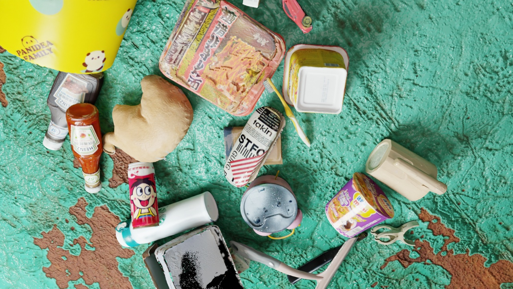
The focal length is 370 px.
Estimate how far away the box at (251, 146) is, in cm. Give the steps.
Opposite edges: (276, 109), (231, 184)
Actual size ≈ 16.7 cm
Apparent size = √((276 - 231)² + (184 - 109)²) = 87 px
Distance from the camera = focal length · actual size / apparent size = 370 · 16.7 / 87 = 71.0 cm
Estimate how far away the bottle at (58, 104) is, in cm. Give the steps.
Opposite edges: (82, 74), (52, 149)
Actual size ≈ 16.2 cm
Apparent size = √((82 - 52)² + (149 - 74)²) = 81 px
Distance from the camera = focal length · actual size / apparent size = 370 · 16.2 / 81 = 74.0 cm
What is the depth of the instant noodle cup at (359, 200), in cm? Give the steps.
Opposite edges: (330, 223), (381, 189)
Actual size ≈ 12.4 cm
Apparent size = √((381 - 330)² + (223 - 189)²) = 61 px
Distance from the camera = focal length · actual size / apparent size = 370 · 12.4 / 61 = 75.2 cm
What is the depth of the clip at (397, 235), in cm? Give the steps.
Opposite edges: (371, 232), (419, 225)
Actual size ≈ 10.5 cm
Apparent size = √((419 - 371)² + (232 - 225)²) = 49 px
Distance from the camera = focal length · actual size / apparent size = 370 · 10.5 / 49 = 79.3 cm
